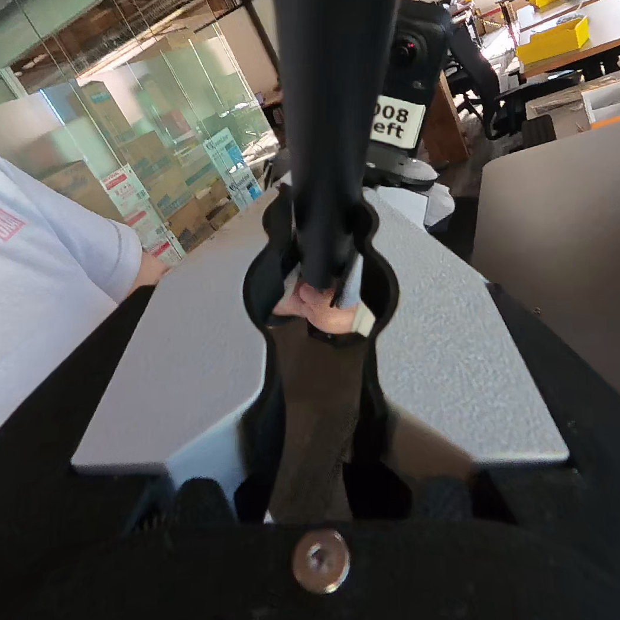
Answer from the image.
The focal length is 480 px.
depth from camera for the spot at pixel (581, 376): Close to 8 cm.
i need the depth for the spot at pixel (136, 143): Depth: 284 cm.
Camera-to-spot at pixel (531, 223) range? Estimated at 46 cm.
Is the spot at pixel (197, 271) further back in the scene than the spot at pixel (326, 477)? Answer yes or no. No
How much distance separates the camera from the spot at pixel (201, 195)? About 326 cm.
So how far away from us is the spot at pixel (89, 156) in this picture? I'd estimate 256 cm.
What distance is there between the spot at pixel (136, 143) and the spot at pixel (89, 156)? ~36 cm
